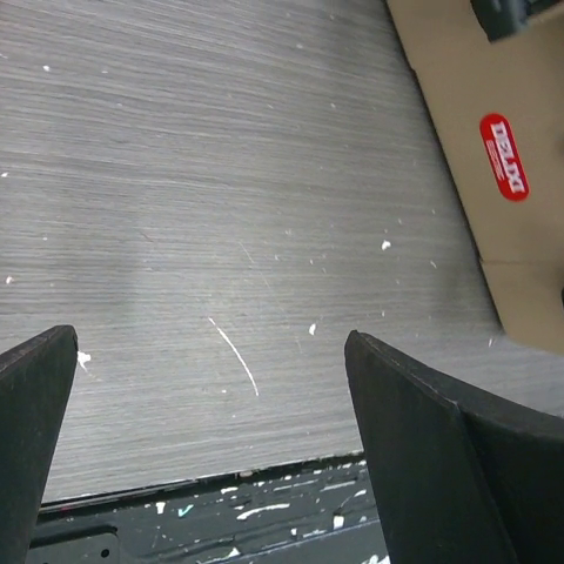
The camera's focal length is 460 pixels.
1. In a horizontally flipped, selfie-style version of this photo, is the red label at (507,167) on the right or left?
left
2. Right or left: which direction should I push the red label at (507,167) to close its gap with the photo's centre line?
left
